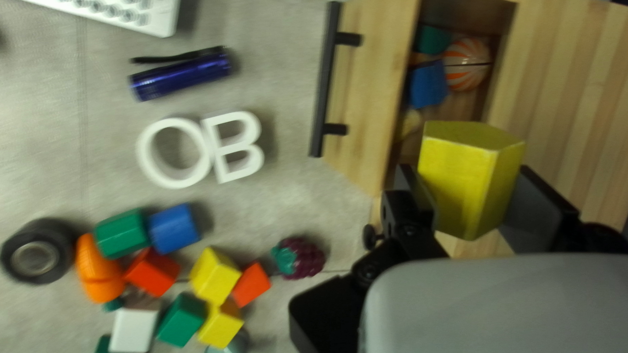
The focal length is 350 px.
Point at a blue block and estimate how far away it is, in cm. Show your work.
Pixel: (173, 232)
Edges: (150, 237), (193, 221)
Span in pixels = √((193 − 150)² + (237 − 221)²) = 46 px
True span ≈ 4.3 cm
Distance from the camera = focal length × true span / span in pixels = 350 × 4.3 / 46 = 32.7 cm
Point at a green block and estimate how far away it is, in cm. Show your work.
Pixel: (121, 235)
Edges: (114, 216), (128, 254)
Span in pixels = √((128 − 114)² + (254 − 216)²) = 40 px
True span ≈ 3.9 cm
Distance from the camera = focal length × true span / span in pixels = 350 × 3.9 / 40 = 34.1 cm
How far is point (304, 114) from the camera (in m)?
0.386
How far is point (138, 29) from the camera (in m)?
0.295
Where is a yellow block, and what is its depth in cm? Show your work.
Pixel: (472, 153)
Edges: (418, 164), (511, 193)
Span in pixels = √((511 − 418)² + (193 − 164)²) = 97 px
True span ≈ 3.8 cm
Distance from the camera = focal length × true span / span in pixels = 350 × 3.8 / 97 = 13.7 cm
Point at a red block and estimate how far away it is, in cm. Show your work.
Pixel: (153, 270)
Edges: (133, 261), (173, 284)
Span in pixels = √((173 − 133)² + (284 − 261)²) = 46 px
True span ≈ 4.5 cm
Distance from the camera = focal length × true span / span in pixels = 350 × 4.5 / 46 = 34.2 cm
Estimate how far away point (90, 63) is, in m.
0.315
